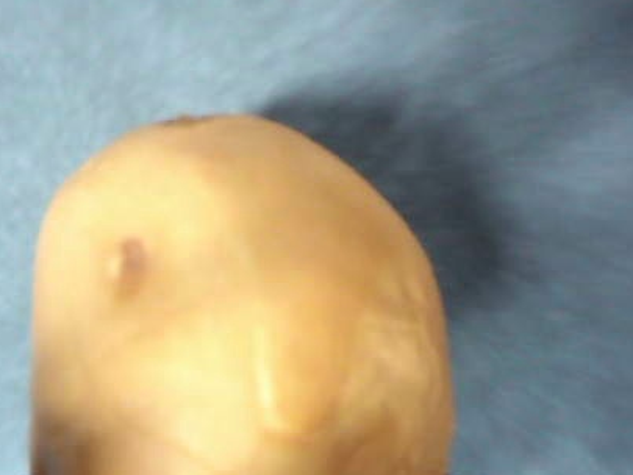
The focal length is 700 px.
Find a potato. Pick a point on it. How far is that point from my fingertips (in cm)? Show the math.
Where the fingertips would meet: at (251, 466), depth ≈ 13.4 cm
Potato: at (241, 411), depth ≈ 7.1 cm
Forward = object depth - fingertip depth = 7.1 - 13.4 = -6.3 cm
Right of the fingertips ≈ -0.1 cm
Down from the fingertips ≈ -1.8 cm
Total distance = √(forward² + right² + down²) = √((-6.3)² + (-0.1)² + (-1.8)²) = 6.6 cm
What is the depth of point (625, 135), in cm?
12.4
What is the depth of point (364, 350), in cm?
7.6
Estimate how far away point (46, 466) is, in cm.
8.4
